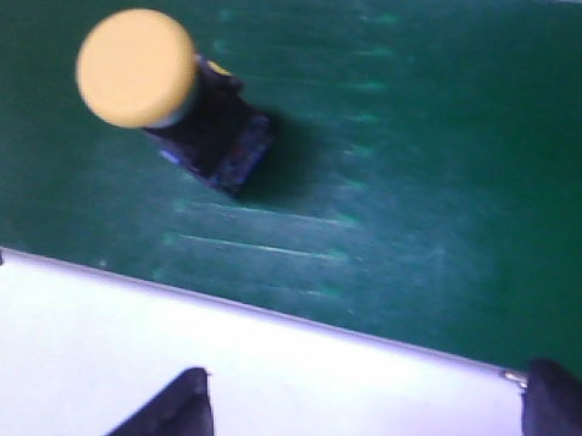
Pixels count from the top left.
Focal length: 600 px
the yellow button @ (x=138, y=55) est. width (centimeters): 3
